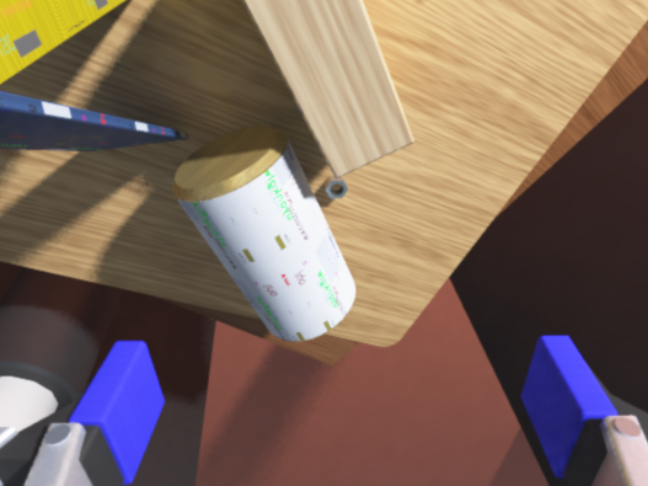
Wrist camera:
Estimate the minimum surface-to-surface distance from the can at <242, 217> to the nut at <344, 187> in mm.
13 mm.
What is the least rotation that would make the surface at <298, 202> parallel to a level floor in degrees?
56 deg.
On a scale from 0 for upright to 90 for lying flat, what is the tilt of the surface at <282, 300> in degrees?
82 deg.
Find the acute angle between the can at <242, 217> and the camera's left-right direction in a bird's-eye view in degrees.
69 deg.
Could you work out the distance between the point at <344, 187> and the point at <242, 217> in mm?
86 mm.
